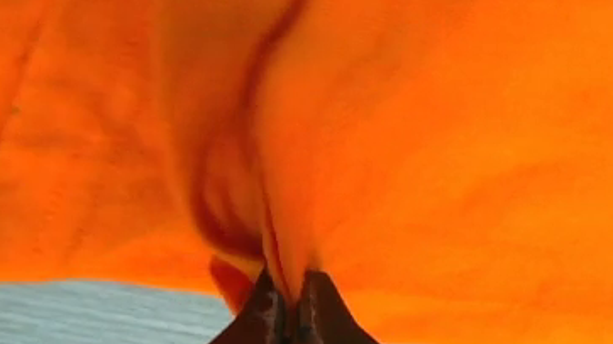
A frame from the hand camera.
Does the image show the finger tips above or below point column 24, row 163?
In the image, the finger tips are below point column 24, row 163.

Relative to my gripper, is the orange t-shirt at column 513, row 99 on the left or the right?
Confirmed: right.

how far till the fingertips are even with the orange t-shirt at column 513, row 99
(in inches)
0.9 inches more.

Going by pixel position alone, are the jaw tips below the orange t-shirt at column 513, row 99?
Yes.

